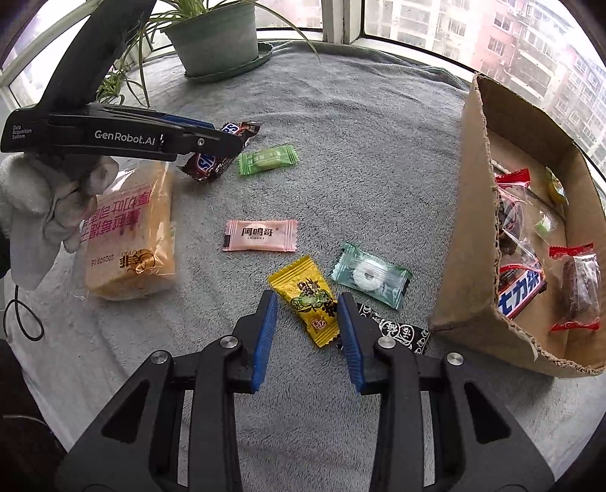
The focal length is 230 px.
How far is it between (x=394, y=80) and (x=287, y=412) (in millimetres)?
356

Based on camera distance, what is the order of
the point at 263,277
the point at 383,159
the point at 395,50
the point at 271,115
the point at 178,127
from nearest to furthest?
the point at 178,127
the point at 263,277
the point at 383,159
the point at 271,115
the point at 395,50

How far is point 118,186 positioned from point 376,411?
0.243 m

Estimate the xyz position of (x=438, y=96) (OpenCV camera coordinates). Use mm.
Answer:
(173, -185, 223)

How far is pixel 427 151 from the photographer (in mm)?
177

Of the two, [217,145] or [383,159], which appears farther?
[383,159]

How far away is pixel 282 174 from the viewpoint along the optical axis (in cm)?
17.4

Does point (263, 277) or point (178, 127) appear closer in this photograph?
point (178, 127)

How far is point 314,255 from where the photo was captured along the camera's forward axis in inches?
5.66

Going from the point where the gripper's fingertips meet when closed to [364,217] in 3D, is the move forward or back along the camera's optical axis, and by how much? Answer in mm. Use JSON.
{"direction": "forward", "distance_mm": 23}

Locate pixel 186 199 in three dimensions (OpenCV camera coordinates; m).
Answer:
(-0.096, -0.033, 0.172)

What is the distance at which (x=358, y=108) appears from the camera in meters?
0.207

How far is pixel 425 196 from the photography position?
15.7 cm

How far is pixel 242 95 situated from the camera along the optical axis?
0.238m

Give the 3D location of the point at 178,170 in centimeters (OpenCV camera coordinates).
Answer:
(-11.7, -6.5, 18.9)

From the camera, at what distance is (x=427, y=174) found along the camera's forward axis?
0.166 metres

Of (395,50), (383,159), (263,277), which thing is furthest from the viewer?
(395,50)

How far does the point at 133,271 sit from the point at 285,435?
0.419ft

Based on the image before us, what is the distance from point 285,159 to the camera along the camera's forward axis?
0.584 ft

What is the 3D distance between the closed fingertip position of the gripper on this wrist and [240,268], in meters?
0.048

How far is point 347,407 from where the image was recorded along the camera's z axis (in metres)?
0.102

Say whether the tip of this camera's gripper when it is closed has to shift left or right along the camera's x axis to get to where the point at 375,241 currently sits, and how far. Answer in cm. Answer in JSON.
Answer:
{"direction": "right", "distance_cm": 4.4}

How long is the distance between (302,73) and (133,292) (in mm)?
308

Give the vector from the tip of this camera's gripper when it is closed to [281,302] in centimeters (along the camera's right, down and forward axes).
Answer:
(-1.4, 0.0, 0.3)

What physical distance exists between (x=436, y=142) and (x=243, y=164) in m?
0.177

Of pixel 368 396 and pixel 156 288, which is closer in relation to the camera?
pixel 368 396

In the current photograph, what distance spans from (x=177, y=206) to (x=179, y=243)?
0.115 ft
